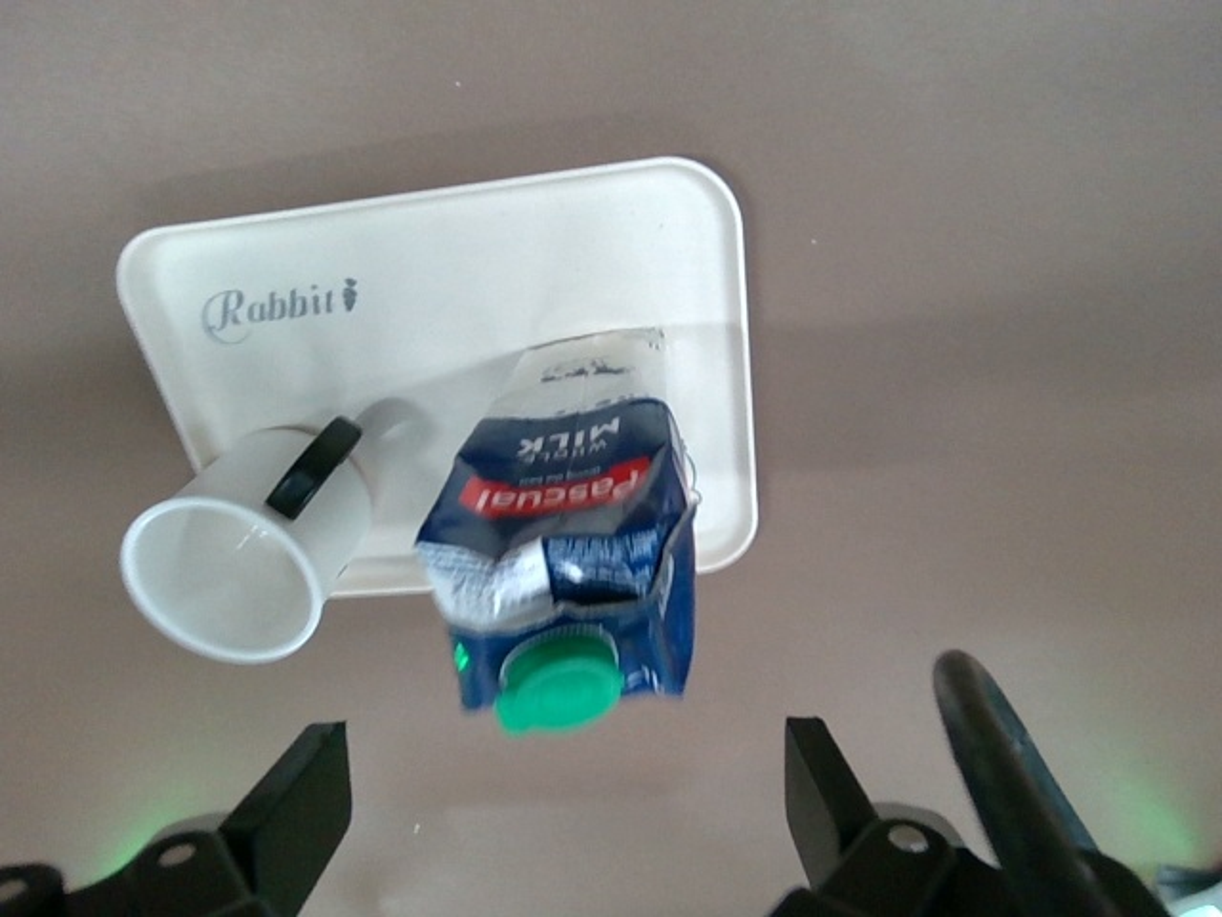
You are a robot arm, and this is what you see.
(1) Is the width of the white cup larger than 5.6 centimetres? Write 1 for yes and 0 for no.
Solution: 1
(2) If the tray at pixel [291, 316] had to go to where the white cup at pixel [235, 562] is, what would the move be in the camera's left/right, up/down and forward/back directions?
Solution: Left 3.7 centimetres, down 12.8 centimetres and forward 1.7 centimetres
